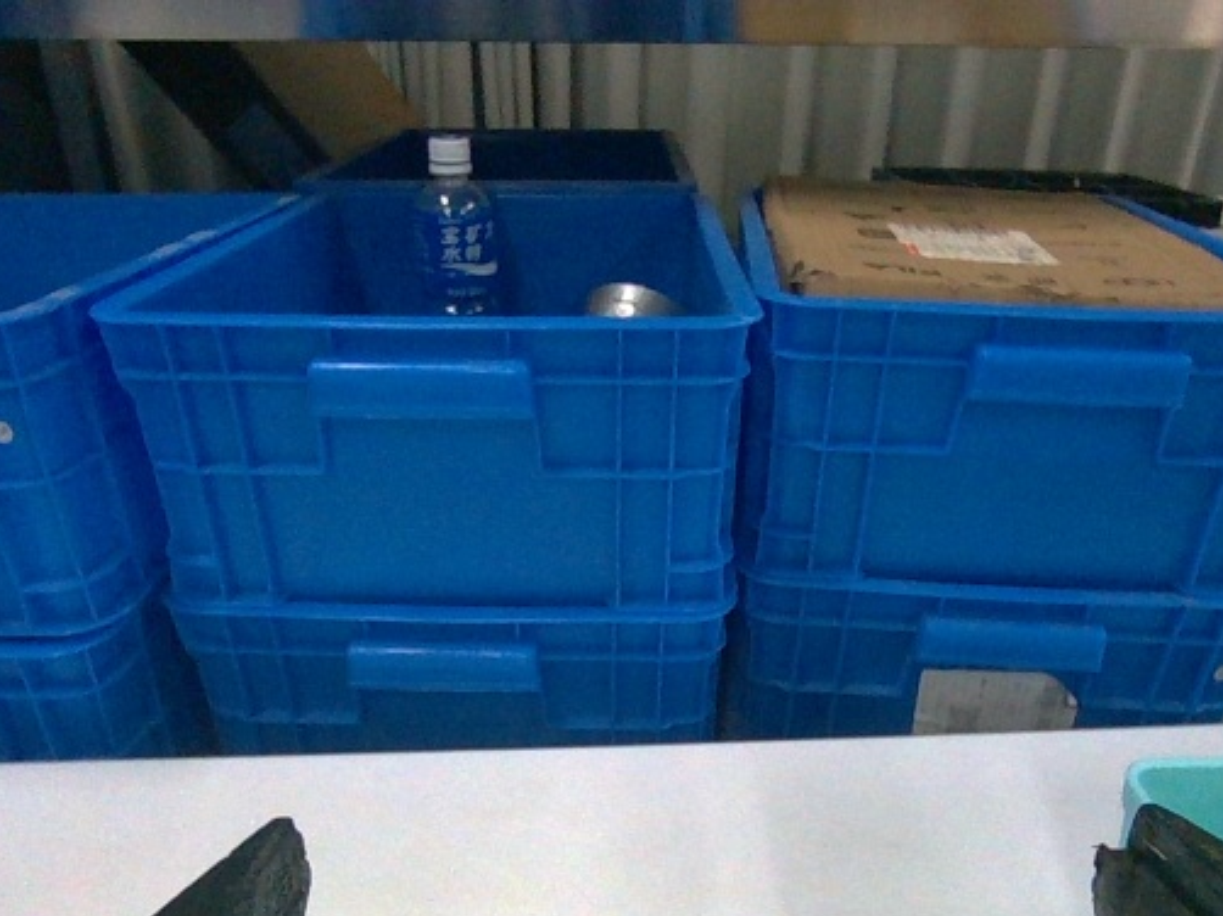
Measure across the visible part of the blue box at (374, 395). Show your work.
Physical size ≈ 28.8 cm
Edge pixels: (132, 395), (739, 395)
Apparent size = 739 - 132 = 607 px
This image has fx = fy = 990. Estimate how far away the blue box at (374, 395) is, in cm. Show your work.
Distance = focal length × physical size / apparent size = 990 × 28.8 / 607 = 47.0 cm
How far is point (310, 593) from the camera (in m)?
0.532
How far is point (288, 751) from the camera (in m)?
0.585
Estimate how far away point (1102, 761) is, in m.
0.507
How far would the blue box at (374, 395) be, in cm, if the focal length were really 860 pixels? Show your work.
Distance = focal length × physical size / apparent size = 860 × 28.8 / 607 = 40.8 cm
